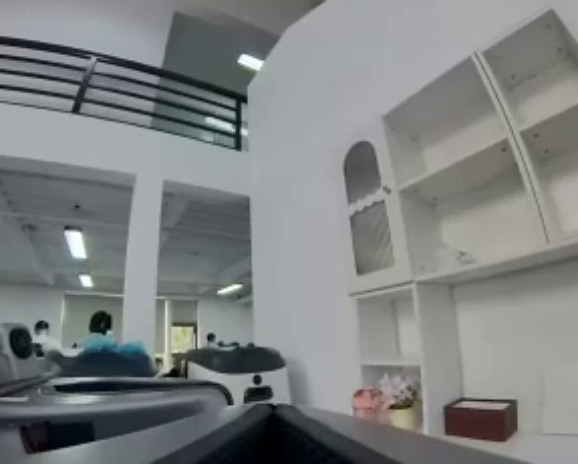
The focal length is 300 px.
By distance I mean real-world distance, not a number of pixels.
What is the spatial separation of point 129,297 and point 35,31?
117.16 inches

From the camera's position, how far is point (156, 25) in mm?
3062

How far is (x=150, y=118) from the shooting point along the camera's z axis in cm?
265.7

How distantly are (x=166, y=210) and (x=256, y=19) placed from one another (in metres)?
2.679

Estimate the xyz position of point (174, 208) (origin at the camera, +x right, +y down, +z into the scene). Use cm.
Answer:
(-115.8, -23.9, 294.9)

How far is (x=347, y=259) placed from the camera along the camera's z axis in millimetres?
1198

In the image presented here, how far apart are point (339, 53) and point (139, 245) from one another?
1.900 m

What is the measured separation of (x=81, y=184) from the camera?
8.070 feet

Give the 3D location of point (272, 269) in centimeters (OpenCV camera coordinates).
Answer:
(-11.8, 27.4, 221.1)

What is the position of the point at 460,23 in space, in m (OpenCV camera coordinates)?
(0.767, -0.931, 1.118)

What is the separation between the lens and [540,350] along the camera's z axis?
29.78 inches

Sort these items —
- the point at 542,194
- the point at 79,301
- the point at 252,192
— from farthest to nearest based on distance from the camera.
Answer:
1. the point at 79,301
2. the point at 252,192
3. the point at 542,194

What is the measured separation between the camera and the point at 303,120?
6.906 ft

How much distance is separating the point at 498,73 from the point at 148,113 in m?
2.707

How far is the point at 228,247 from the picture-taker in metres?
4.296

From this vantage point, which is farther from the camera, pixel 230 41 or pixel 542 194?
pixel 230 41

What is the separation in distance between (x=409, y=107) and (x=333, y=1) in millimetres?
1599

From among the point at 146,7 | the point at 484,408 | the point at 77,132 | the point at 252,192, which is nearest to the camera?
the point at 484,408

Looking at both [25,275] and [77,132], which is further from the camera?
[25,275]

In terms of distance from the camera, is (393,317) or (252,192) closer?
(393,317)

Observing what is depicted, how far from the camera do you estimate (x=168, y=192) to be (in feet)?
8.293

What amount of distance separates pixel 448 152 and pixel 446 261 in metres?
0.511

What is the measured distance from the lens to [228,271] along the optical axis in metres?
5.207
